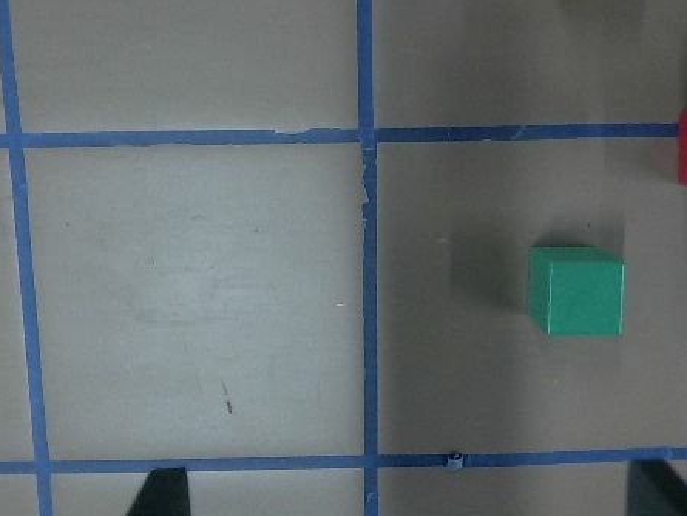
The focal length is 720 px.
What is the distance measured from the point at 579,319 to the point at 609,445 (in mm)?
131

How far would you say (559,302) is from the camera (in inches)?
17.98

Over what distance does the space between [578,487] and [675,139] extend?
262 millimetres

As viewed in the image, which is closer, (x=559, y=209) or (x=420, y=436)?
(x=559, y=209)

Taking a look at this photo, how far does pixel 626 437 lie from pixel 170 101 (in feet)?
1.328

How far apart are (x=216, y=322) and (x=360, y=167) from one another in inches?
5.87

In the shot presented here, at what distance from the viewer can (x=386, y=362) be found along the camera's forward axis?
1.699ft

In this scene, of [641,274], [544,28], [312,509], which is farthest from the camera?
[312,509]

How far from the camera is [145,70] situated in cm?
47.2

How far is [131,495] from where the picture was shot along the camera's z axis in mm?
539

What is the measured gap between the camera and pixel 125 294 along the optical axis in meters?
0.506

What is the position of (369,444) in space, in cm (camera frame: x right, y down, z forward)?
(1.9, 13.6, 53.1)

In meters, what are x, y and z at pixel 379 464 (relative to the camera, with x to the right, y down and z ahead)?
(0.026, 0.151, 0.534)

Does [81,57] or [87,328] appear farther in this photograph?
[87,328]

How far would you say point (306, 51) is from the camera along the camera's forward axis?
1.543ft

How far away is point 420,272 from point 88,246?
23.2cm

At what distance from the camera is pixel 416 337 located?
0.514 meters

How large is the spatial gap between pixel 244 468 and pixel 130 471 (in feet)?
0.275

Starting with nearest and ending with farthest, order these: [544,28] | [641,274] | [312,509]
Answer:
1. [544,28]
2. [641,274]
3. [312,509]

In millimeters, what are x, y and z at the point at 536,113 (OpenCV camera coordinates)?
(131, -98, 480)

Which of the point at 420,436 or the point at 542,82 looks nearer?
the point at 542,82

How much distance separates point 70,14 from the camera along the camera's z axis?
1.522ft

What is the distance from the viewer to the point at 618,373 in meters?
0.521
